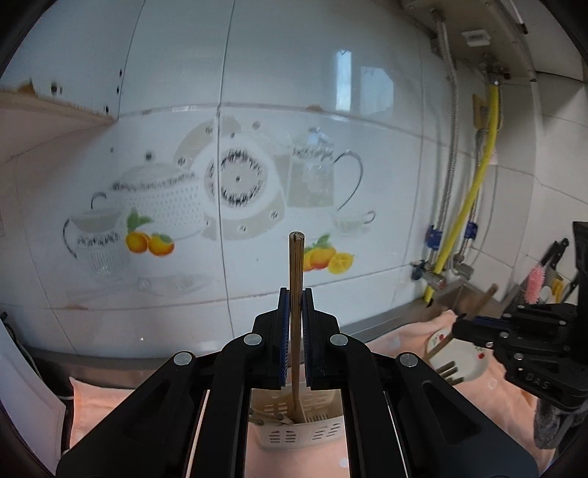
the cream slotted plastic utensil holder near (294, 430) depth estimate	0.207 meters
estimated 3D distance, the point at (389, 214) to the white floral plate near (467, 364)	0.433 meters
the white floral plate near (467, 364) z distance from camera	0.365 meters
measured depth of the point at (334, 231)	0.324 meters
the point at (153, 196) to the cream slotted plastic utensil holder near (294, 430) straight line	0.331 meters
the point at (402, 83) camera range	0.277 meters
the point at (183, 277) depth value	0.264 meters
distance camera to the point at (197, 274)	0.270 meters
